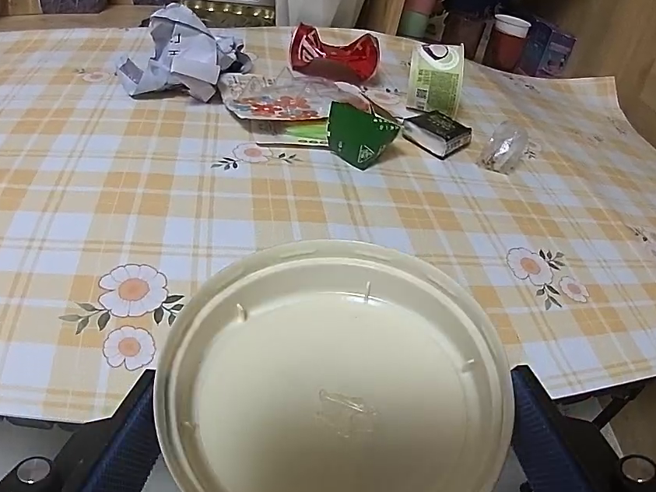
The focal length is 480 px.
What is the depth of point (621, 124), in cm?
71.1
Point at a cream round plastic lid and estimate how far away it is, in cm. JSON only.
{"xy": [334, 406], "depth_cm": 11.5}
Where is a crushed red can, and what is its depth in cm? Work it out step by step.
Location: (334, 52)
Opposite edges: (288, 49), (379, 62)
Size in the image = sqrt((379 - 288)^2 + (62 - 49)^2) = 92 px
Actual size: about 9.9 cm
Distance = focal length * actual size / size in the image = 480 * 9.9 / 92 = 51.7 cm
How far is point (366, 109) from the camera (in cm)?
42.9
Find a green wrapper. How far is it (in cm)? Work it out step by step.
Location: (361, 134)
Opposite edges: (329, 128), (386, 147)
Size in the image = sqrt((386 - 329)^2 + (147 - 128)^2) = 60 px
Actual size: about 4.8 cm
Distance = focal length * actual size / size in the image = 480 * 4.8 / 60 = 38.4 cm
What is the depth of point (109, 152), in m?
0.33
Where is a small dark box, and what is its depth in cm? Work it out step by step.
Location: (439, 134)
Opposite edges: (405, 118), (462, 148)
Size in the image = sqrt((462 - 405)^2 + (148 - 118)^2) = 64 px
Actual size: about 6.1 cm
Distance = focal length * actual size / size in the image = 480 * 6.1 / 64 = 45.8 cm
